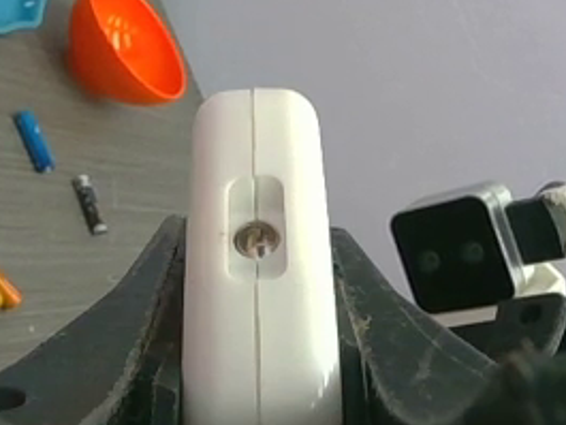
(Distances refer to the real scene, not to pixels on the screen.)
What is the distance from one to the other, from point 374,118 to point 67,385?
761 mm

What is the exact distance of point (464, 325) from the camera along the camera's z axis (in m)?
0.31

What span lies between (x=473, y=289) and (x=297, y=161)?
223 mm

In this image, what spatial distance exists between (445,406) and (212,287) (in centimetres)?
2.7

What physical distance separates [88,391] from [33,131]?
1.588 feet

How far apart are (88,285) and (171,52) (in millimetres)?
240

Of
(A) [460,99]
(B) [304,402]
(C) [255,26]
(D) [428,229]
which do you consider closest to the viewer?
(B) [304,402]

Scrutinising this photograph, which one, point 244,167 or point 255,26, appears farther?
point 255,26

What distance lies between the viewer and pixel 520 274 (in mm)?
303

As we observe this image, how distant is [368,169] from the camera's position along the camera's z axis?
828 mm

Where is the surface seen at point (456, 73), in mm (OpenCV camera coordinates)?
(167, -135, 803)

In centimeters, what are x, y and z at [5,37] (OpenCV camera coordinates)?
(-19.5, -12.3, 58.0)

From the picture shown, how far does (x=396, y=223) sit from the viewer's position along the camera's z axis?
319mm

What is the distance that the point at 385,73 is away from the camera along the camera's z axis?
2.724 feet

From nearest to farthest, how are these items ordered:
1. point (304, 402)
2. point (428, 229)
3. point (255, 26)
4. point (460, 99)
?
point (304, 402) < point (428, 229) < point (460, 99) < point (255, 26)

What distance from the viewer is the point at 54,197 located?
0.54 m

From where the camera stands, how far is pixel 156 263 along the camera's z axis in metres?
0.13

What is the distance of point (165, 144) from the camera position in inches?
28.76

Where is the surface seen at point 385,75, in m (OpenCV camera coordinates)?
(0.102, -0.137, 0.830)

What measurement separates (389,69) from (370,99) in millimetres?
35

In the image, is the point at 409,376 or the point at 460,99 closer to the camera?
the point at 409,376

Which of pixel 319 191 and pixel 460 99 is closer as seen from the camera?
pixel 319 191

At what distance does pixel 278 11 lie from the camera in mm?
882
